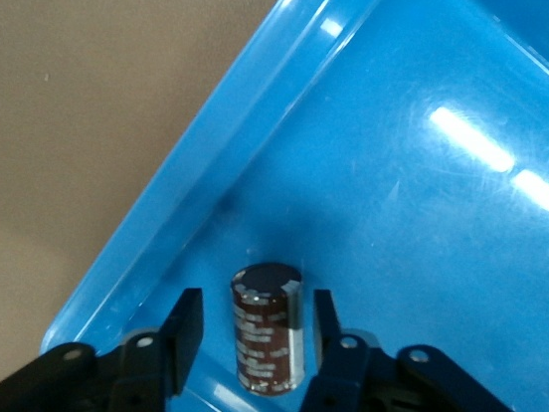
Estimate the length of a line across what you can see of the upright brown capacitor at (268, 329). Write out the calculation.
Real size ≈ 2.7 cm
Opposite edges: (235, 330), (303, 328)
Apparent size = sqrt((303 - 235)^2 + (330 - 328)^2) = 68 px
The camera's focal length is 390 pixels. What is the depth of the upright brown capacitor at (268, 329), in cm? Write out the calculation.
Depth = focal length * real size / apparent size = 390 * 2.7 / 68 = 15.5 cm
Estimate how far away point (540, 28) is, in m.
0.130
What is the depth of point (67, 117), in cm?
16.7
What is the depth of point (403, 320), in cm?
17.1
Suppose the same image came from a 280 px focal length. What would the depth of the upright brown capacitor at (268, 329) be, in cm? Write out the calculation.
Depth = focal length * real size / apparent size = 280 * 2.7 / 68 = 11.1 cm
